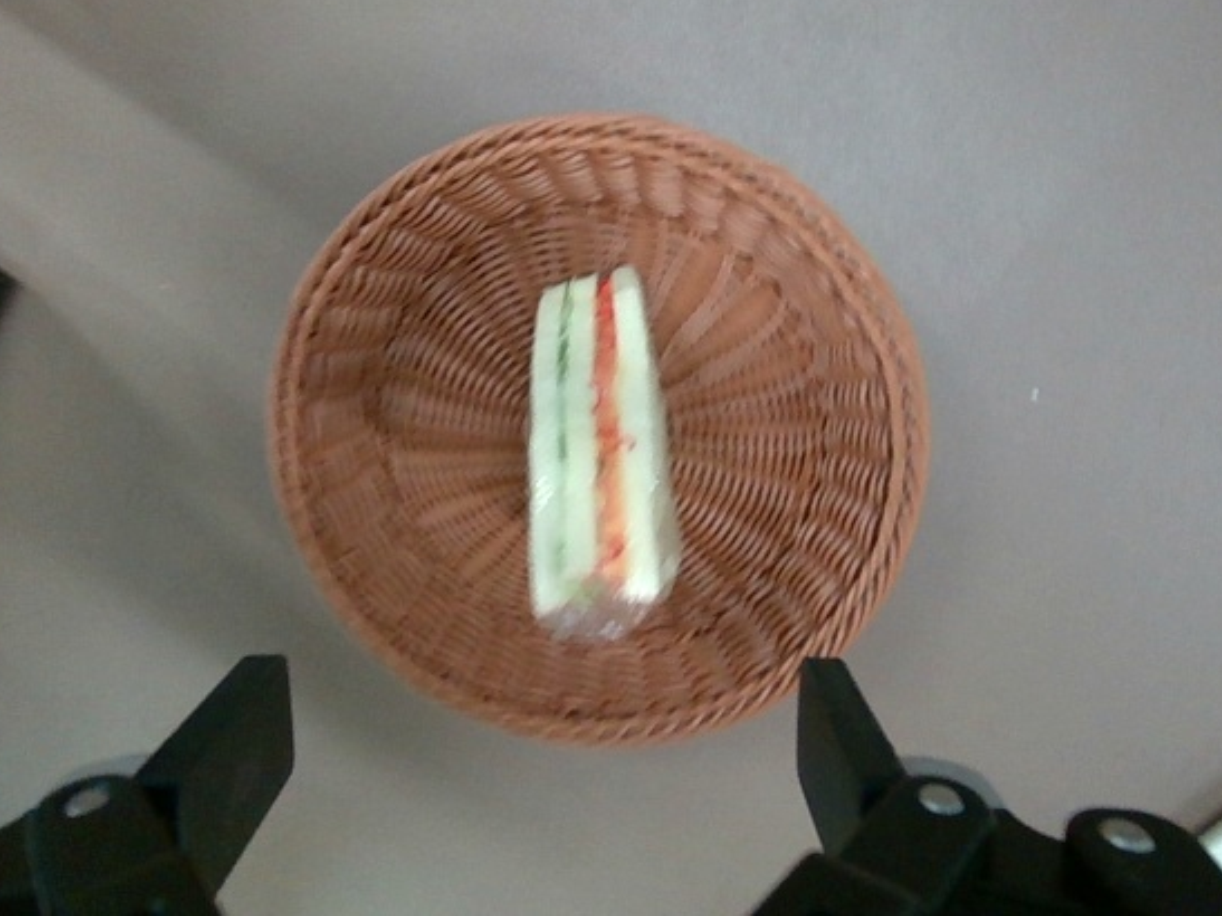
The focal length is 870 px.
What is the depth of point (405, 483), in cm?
43.7
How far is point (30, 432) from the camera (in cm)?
46.2
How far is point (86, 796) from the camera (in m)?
0.10
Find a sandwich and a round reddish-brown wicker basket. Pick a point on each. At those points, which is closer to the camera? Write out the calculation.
Sandwich: pixel (604, 459), depth ≈ 33.8 cm
Round reddish-brown wicker basket: pixel (389, 425), depth ≈ 43.1 cm
Compare the depths: 33.8 < 43.1
Closer: sandwich
